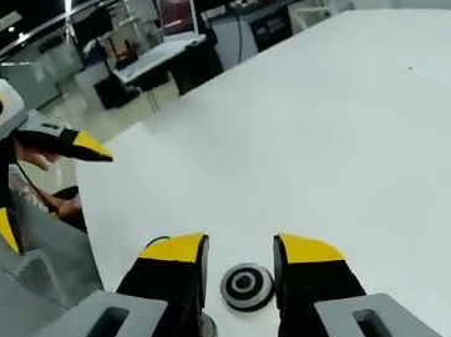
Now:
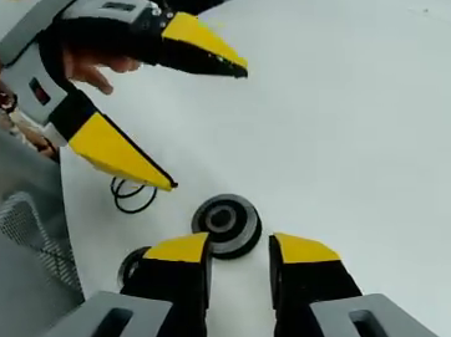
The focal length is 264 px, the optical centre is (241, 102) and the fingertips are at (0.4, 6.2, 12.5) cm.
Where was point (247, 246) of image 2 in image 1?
[264, 301]
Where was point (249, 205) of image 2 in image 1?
[265, 271]
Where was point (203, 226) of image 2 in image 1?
[230, 289]
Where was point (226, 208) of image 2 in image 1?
[247, 274]
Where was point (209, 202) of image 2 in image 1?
[234, 269]
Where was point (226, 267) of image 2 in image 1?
[245, 318]
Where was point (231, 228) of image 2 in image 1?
[251, 289]
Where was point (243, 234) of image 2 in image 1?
[261, 293]
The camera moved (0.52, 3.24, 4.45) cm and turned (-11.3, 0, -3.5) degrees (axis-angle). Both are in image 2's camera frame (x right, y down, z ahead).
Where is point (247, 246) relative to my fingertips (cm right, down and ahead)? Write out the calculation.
Match in image 1: (264, 301)
Lens distortion: too large to triangulate
Depth ≈ 13.9 cm
Right of the camera ≈ 0.3 cm
Down from the camera ≈ 8.5 cm
From the fingertips = (right, down, depth) - fingertips = (0.3, 8.5, 13.9) - (0.4, 6.2, 12.5) = (-0.1, 2.3, 1.4) cm
Between the fingers? no
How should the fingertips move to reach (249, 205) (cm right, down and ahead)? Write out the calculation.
Match in image 1: (265, 271)
Lens distortion: too large to triangulate
Depth ≈ 15.4 cm
Right of the camera ≈ 0.5 cm
Down from the camera ≈ 6.4 cm
From the fingertips = (right, down, depth) - fingertips = (0.5, 6.4, 15.4) - (0.4, 6.2, 12.5) = (0.1, 0.2, 2.9) cm
Between the fingers? no
